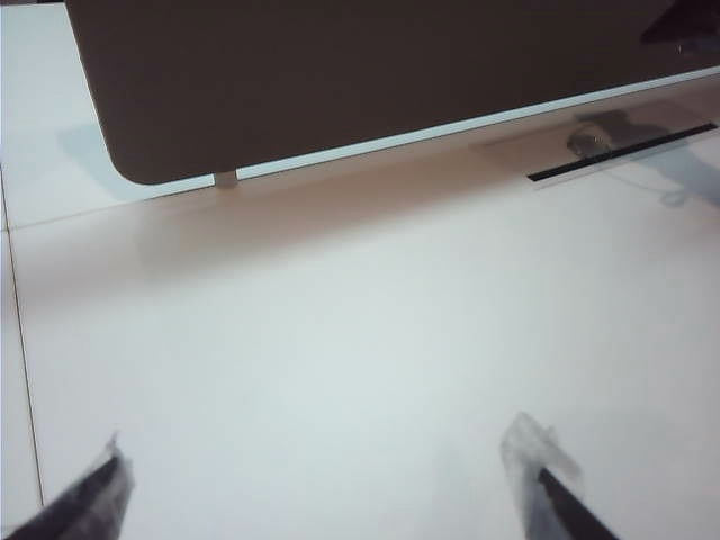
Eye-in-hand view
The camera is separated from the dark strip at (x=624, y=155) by 65.7 cm.
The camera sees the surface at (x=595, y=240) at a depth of 51.7 cm.
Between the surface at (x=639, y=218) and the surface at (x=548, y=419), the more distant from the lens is the surface at (x=639, y=218).
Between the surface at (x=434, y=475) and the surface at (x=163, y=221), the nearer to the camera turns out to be the surface at (x=434, y=475).
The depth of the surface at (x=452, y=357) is 39.1 cm.
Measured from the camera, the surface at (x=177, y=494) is 30.1 cm away.
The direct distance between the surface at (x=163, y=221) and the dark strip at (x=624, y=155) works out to 55.9 cm.
